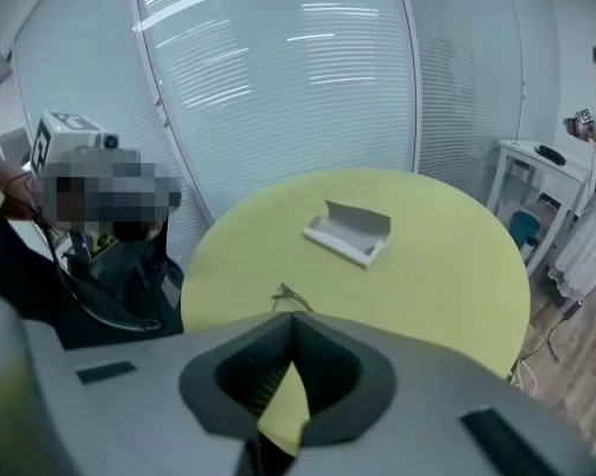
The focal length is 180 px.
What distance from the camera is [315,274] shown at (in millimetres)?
319

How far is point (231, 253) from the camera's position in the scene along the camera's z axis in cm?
40.2

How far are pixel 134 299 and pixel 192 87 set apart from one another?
0.840m

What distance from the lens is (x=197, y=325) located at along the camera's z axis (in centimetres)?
26.9

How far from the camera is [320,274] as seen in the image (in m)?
0.317

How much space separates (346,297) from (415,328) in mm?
112

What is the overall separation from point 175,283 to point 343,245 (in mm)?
737

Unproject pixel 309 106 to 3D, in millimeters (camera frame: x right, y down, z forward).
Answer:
(50, -529, 600)

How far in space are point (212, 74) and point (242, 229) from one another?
2.016 ft

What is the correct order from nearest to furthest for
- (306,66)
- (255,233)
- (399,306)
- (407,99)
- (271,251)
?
(399,306), (271,251), (255,233), (306,66), (407,99)

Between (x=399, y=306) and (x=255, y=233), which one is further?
(x=255, y=233)

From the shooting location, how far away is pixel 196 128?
57.8 cm

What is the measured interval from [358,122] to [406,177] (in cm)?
33.4

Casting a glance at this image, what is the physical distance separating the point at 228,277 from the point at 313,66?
78.7 centimetres

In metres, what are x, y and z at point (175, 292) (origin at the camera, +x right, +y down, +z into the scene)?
(-0.521, 0.243, 0.651)

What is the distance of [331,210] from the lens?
0.411 metres

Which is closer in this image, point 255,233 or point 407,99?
point 255,233

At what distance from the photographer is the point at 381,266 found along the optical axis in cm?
30.3

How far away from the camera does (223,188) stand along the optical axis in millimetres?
746

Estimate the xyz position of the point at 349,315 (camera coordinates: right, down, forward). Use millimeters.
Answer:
(76, 116, 249)

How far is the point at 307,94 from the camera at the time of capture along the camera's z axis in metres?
0.570

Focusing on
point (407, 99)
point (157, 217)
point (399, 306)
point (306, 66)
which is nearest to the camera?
point (157, 217)
